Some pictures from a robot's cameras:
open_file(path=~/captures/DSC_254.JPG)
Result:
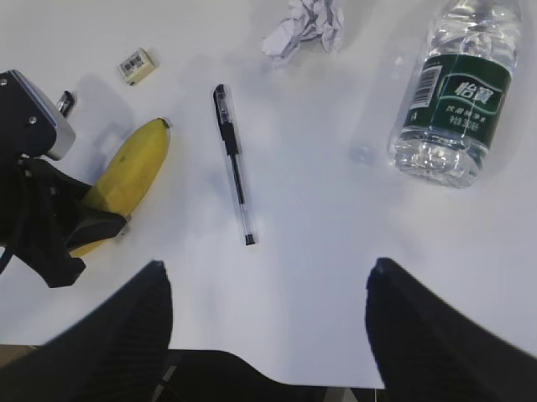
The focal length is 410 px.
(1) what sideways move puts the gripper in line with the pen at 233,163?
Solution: 0.025 metres to the left
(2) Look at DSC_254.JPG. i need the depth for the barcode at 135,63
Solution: around 0.407 metres
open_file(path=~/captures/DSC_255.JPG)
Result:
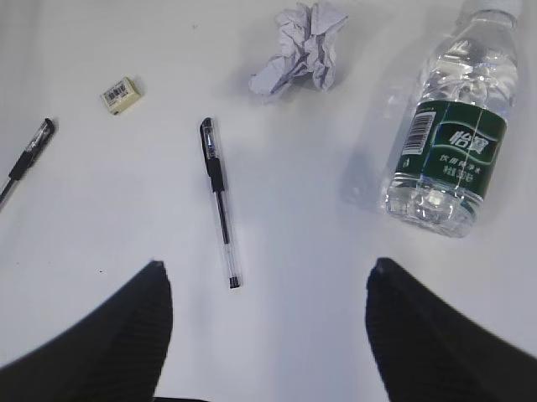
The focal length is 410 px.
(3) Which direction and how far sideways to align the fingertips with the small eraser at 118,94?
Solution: 0.134 metres to the left
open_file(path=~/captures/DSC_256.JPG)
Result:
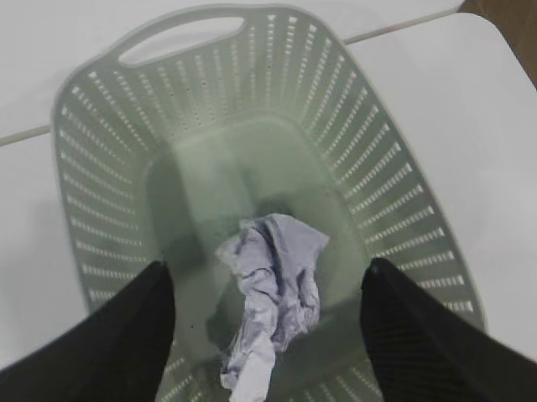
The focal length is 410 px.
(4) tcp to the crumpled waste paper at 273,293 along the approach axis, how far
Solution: around 0.066 metres
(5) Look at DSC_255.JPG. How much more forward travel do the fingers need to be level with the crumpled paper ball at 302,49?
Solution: around 0.236 metres
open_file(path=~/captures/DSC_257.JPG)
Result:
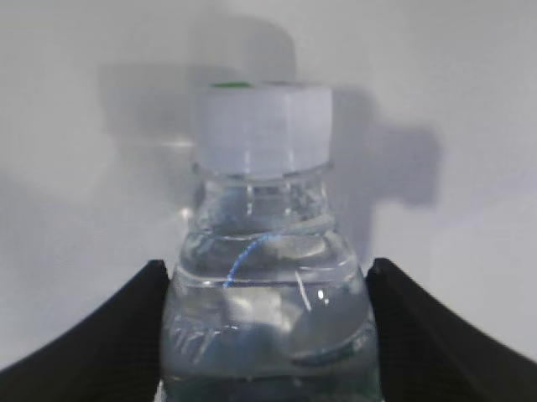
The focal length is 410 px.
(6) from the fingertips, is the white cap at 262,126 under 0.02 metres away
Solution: no
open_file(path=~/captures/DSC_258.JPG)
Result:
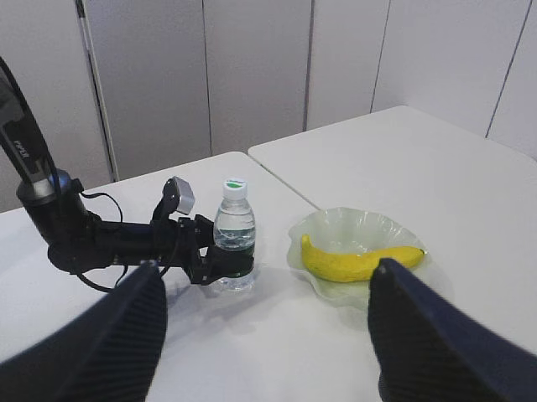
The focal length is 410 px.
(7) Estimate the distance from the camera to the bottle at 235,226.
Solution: around 0.566 metres
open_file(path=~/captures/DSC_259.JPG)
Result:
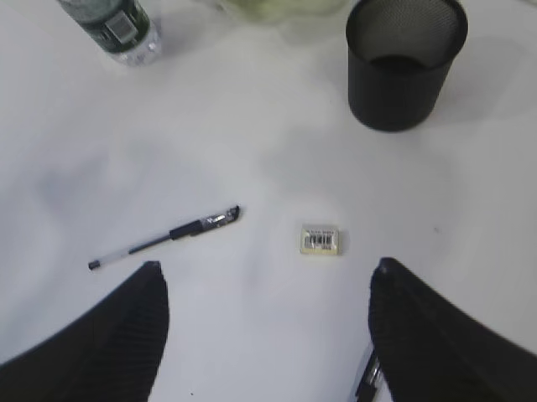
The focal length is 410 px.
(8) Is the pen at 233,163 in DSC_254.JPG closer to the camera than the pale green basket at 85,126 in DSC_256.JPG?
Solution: no
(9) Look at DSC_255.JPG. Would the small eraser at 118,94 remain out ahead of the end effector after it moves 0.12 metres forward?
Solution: yes
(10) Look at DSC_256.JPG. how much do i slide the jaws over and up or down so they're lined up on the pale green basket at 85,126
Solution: 0.092 metres to the left, then 0.012 metres up
